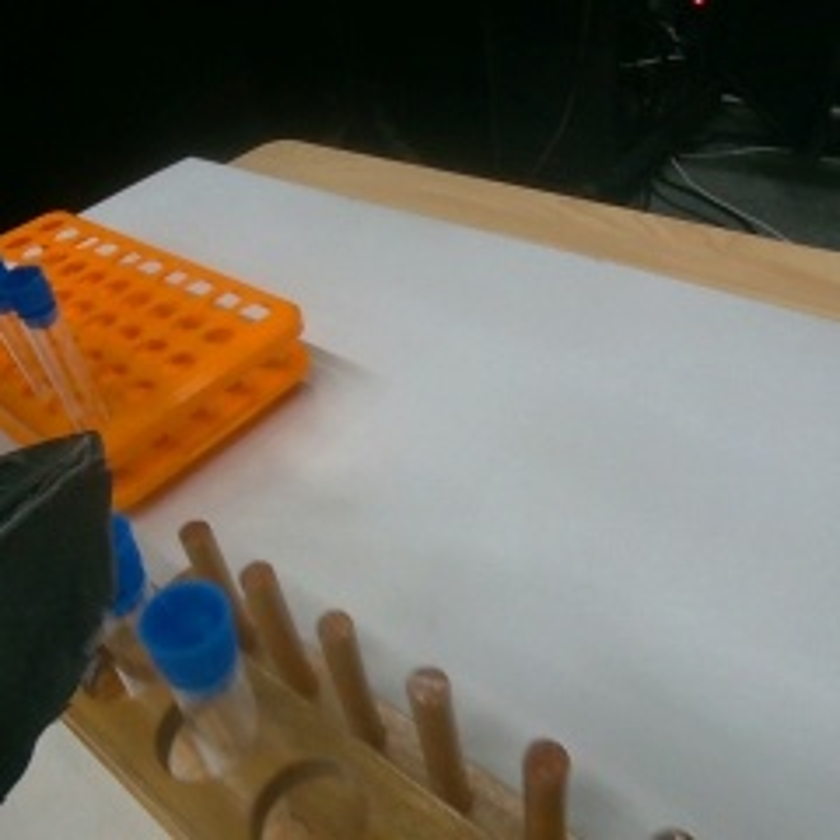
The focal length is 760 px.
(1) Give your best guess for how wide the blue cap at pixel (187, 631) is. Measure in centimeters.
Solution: Probably around 1.6 cm.
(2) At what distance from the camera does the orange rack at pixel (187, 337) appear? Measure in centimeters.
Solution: 35.3 cm or so.
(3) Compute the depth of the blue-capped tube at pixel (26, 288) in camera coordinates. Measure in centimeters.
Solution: I'd estimate 26.5 cm.
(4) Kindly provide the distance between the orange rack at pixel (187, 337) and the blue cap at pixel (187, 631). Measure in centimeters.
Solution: That's roughly 23.9 cm.
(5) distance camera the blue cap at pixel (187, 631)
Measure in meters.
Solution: Around 0.136 m.
